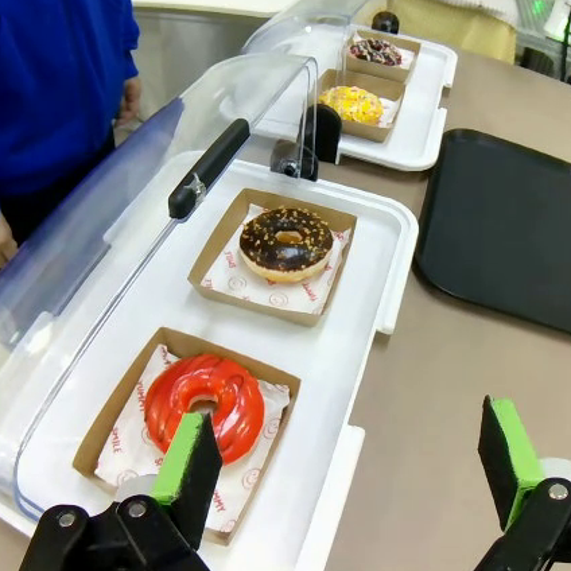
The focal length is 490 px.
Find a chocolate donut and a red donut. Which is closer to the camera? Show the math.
Chocolate donut: pixel (286, 245), depth ≈ 48.4 cm
Red donut: pixel (210, 377), depth ≈ 36.4 cm
Comparison: 36.4 < 48.4
Closer: red donut
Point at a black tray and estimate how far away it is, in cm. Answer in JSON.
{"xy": [516, 239], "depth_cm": 56.4}
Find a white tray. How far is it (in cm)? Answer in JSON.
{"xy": [325, 356], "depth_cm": 43.2}
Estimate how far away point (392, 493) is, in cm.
35.5
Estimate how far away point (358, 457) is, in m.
0.374
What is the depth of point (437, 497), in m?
0.353
